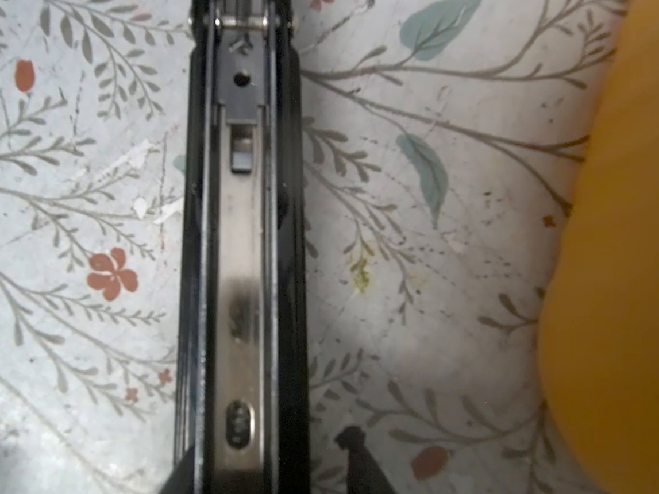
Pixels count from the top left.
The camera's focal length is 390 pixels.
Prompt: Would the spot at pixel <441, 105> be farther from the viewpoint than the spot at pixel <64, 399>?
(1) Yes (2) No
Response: (1)

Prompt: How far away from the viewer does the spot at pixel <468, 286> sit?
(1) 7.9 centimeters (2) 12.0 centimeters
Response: (2)

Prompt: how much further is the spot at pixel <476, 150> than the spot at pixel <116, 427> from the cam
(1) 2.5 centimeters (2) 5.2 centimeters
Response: (1)

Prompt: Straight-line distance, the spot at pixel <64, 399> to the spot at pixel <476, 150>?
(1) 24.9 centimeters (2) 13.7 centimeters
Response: (2)

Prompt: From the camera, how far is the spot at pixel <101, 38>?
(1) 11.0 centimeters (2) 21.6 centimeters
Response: (1)

